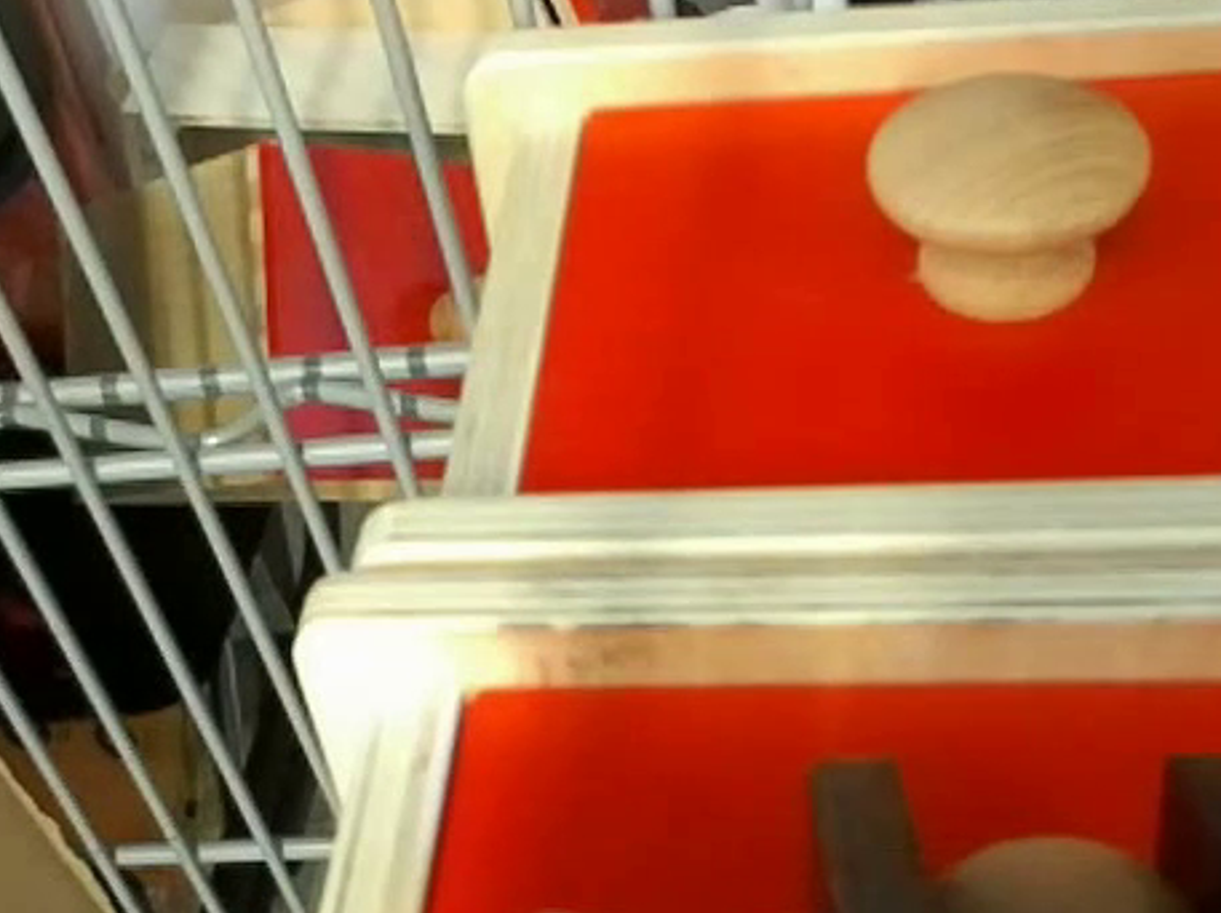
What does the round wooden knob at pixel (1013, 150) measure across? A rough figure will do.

about 3 cm

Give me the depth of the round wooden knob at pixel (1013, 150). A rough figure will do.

about 23 cm

